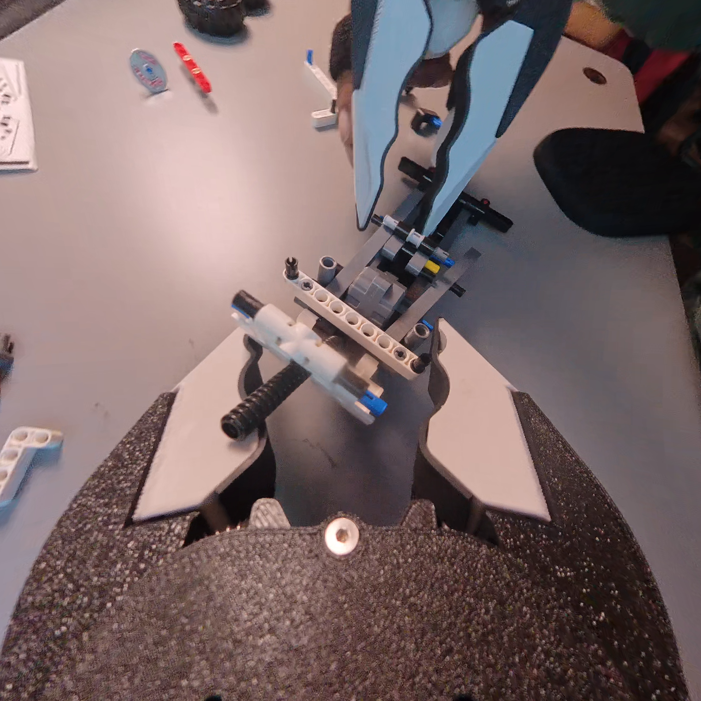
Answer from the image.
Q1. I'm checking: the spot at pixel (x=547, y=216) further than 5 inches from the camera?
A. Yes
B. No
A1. A

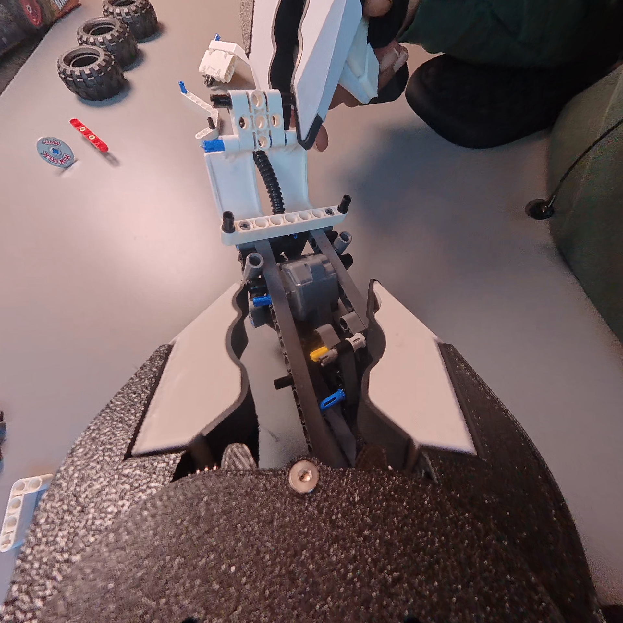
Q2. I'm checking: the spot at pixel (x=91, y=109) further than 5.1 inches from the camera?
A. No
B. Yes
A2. B

